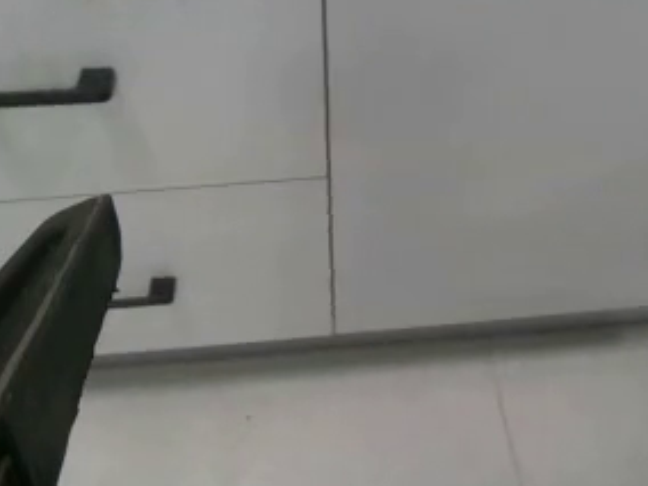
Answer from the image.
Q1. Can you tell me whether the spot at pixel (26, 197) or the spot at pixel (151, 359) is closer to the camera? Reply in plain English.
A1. Pretty sure it's the spot at pixel (26, 197).

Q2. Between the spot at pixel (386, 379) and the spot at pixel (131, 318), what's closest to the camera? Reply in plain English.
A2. The spot at pixel (131, 318), I think.

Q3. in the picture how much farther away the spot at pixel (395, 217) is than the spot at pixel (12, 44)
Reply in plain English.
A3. by 15.6 cm

